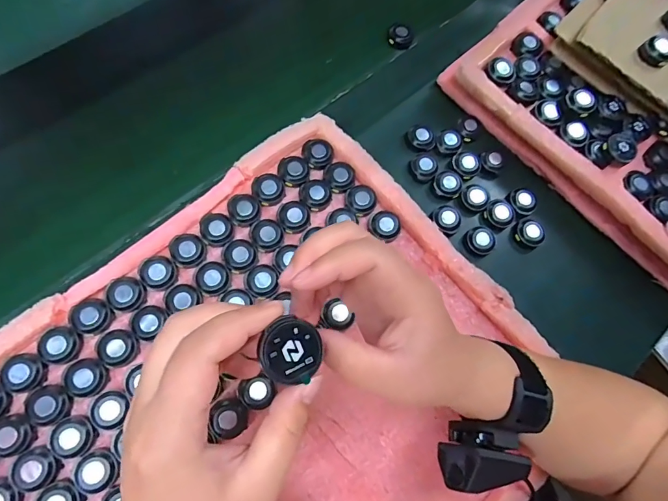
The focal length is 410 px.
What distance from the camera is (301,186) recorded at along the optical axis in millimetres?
386

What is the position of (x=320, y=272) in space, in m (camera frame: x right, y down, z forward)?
(-0.007, 0.011, 0.190)

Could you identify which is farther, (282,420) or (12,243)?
(12,243)

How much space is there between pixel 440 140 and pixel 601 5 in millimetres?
214

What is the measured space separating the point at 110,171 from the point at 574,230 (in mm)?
531

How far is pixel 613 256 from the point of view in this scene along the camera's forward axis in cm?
43.3

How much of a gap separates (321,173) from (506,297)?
0.680 ft

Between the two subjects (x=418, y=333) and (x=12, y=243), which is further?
(x=12, y=243)

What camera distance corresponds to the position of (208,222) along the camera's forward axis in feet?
1.188

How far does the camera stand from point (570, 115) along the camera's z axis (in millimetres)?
417

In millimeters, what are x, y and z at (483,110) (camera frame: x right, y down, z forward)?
(161, -150, 436)

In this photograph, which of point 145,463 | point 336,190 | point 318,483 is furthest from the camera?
point 336,190

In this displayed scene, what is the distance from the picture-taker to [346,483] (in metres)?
0.326

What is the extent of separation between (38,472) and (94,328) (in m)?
0.106

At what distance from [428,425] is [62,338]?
305 mm

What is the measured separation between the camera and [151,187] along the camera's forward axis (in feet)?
1.630

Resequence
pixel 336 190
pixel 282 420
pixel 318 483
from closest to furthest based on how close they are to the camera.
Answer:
pixel 282 420 < pixel 318 483 < pixel 336 190

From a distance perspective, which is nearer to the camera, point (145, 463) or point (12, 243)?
point (145, 463)

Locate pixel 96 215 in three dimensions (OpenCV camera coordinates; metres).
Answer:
(-0.278, -0.041, 0.475)

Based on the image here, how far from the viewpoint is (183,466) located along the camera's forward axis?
15.5 cm

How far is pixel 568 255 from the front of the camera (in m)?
0.434

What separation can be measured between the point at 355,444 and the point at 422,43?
0.442 metres

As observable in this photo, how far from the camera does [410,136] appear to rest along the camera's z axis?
433 mm
